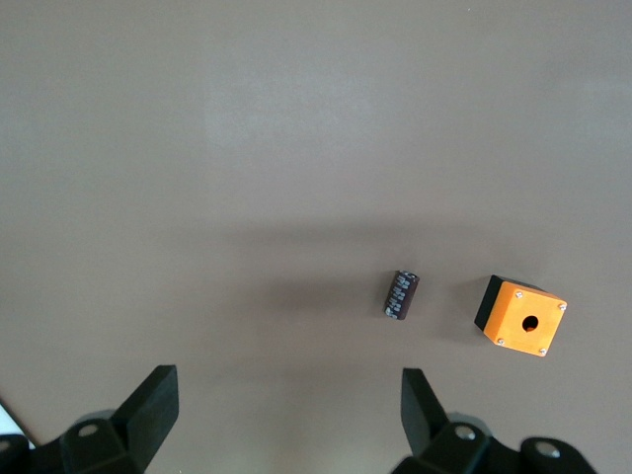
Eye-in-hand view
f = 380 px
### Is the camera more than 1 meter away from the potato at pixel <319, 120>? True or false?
not in view

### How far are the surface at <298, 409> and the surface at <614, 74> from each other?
0.617 meters

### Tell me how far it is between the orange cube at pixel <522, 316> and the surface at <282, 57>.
0.437 meters

